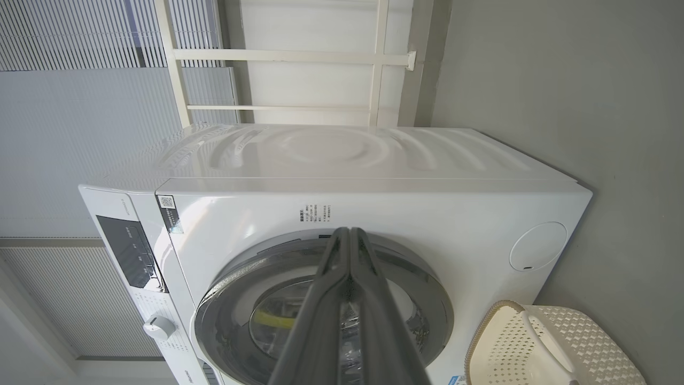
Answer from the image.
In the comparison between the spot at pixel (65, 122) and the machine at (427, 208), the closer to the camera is the machine at (427, 208).
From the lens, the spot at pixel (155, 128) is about 109.6 centimeters away.
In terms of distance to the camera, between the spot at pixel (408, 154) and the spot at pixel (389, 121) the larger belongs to the spot at pixel (389, 121).
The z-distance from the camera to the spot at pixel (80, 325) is 155.1 centimeters.
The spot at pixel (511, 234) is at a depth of 41.5 centimeters.
